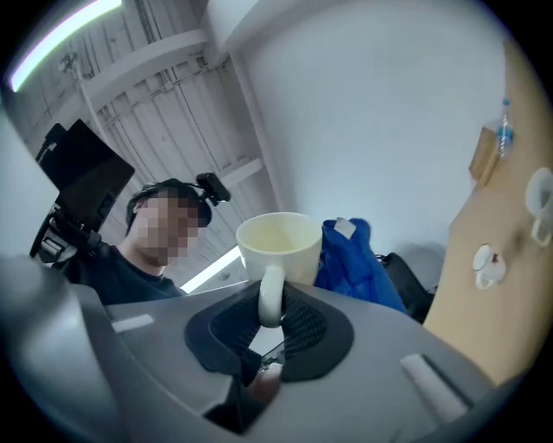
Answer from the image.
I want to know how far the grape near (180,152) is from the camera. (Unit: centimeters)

I'd need a view that shows the grape, and this one doesn't.

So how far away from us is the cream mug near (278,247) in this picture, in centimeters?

approx. 14cm

